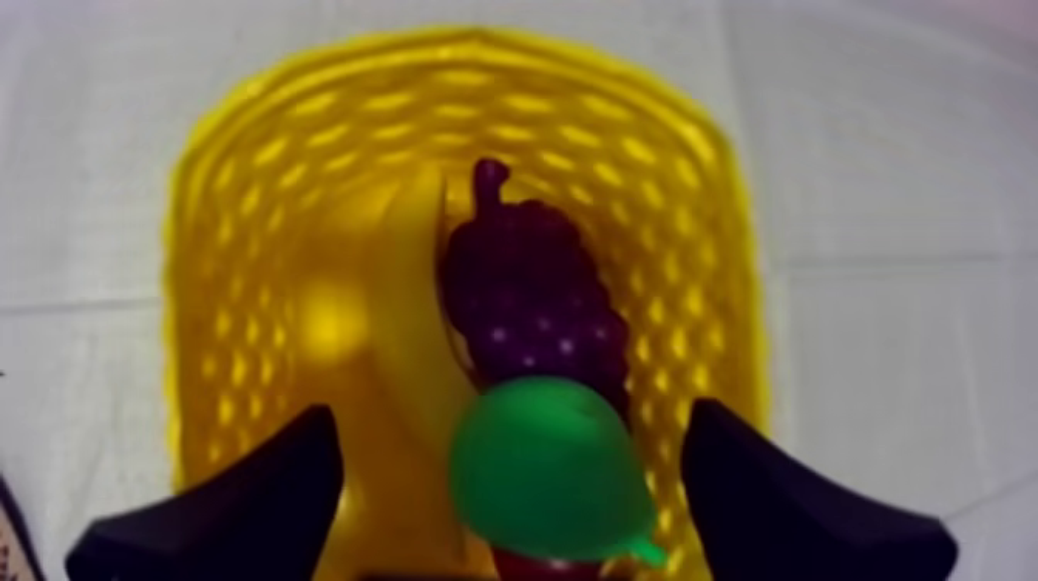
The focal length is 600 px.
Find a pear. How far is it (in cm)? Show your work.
Location: (549, 465)
Edge pixels: (449, 462), (642, 474)
Apparent size = √((642 - 449)² + (474 - 462)²) = 193 px
Real size ≈ 6.4 cm
Distance from the camera = focal length × real size / apparent size = 600 × 6.4 / 193 = 19.9 cm
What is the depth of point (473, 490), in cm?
18.4
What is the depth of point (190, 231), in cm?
15.3
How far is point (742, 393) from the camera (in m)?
0.200
